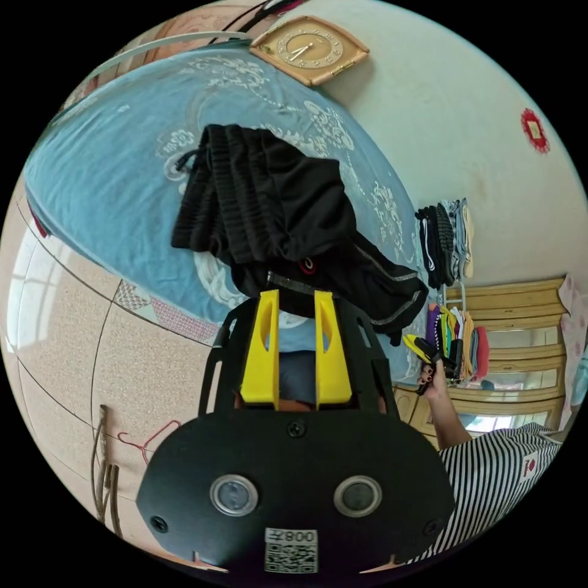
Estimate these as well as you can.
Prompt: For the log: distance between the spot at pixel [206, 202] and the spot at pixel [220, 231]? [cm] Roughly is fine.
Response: 5 cm

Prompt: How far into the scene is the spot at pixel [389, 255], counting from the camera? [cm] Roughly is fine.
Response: 57 cm

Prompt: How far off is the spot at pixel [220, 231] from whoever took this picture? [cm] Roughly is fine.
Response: 20 cm

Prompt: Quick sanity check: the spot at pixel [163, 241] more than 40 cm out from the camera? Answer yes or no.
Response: no

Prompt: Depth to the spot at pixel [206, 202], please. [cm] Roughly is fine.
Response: 19 cm

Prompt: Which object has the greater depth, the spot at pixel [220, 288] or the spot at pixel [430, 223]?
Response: the spot at pixel [430, 223]

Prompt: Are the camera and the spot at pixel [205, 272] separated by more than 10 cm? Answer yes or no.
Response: yes

